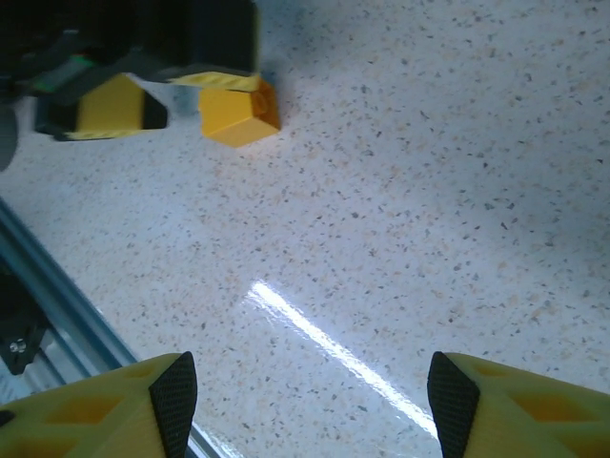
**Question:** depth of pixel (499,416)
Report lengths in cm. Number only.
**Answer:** 6.1

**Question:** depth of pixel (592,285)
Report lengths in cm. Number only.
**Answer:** 16.6

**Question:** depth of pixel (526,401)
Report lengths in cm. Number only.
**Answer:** 6.9

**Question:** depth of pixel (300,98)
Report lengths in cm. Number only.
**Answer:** 23.9

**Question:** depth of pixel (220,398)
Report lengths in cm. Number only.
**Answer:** 25.9

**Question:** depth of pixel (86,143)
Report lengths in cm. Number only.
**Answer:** 34.1

